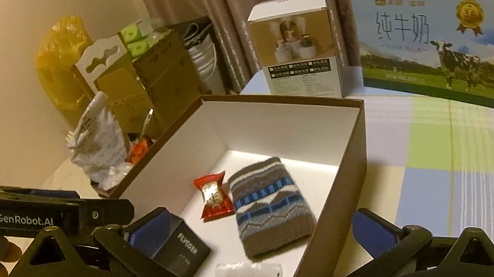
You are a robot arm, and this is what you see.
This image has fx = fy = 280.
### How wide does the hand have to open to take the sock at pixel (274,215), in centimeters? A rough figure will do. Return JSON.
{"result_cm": 9}

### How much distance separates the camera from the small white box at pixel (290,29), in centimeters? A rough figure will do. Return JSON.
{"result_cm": 42}

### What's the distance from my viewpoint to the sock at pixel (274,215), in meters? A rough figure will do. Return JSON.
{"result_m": 0.33}

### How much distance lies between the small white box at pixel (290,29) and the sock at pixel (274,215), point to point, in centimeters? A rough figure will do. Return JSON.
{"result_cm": 28}

